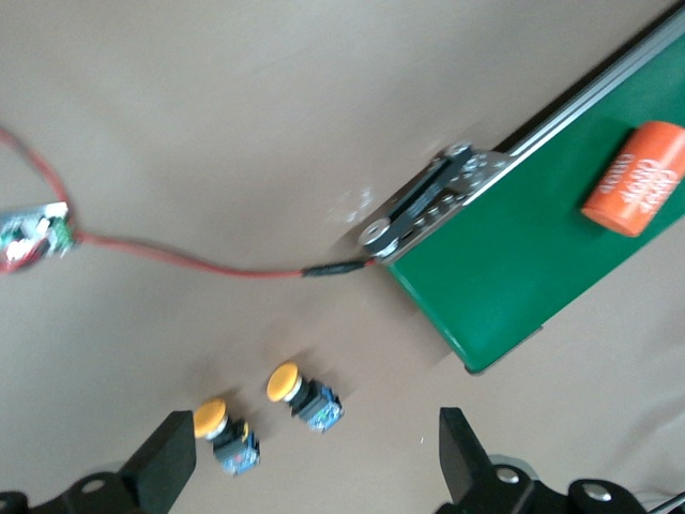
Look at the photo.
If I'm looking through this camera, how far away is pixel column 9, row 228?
32.0 centimetres
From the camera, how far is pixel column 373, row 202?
38.4 centimetres
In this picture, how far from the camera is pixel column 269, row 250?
37.9 centimetres
